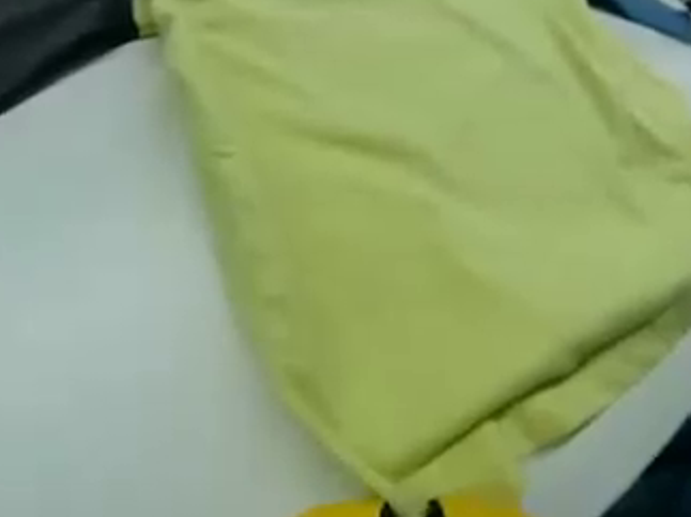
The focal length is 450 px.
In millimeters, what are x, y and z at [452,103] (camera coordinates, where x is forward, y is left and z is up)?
(187, -45, 69)

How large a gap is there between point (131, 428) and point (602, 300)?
0.17 meters

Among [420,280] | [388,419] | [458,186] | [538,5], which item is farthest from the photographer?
[538,5]

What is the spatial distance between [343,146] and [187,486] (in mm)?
122

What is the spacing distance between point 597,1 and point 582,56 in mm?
134

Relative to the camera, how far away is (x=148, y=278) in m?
0.13

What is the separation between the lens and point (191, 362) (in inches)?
4.81

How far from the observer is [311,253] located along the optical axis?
0.459 feet

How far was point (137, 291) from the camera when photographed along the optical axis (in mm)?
127

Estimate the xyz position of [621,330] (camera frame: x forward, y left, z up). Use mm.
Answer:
(158, -111, -27)

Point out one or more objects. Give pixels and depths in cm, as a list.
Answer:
- yellow shirt (435, 169): 16.7 cm

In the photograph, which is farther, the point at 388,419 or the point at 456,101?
the point at 456,101

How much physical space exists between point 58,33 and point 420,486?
0.764 ft

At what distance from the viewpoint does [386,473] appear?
116 mm

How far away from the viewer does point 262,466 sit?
0.372 feet

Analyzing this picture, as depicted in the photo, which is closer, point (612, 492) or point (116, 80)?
point (612, 492)

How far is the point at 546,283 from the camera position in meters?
0.16

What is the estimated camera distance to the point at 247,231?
13.7 centimetres
